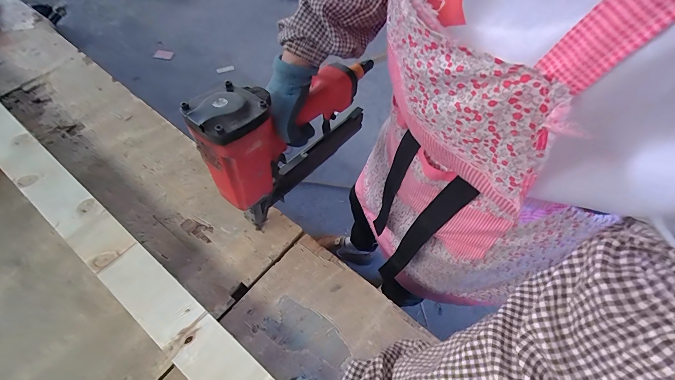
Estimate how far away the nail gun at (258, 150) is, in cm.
48.7
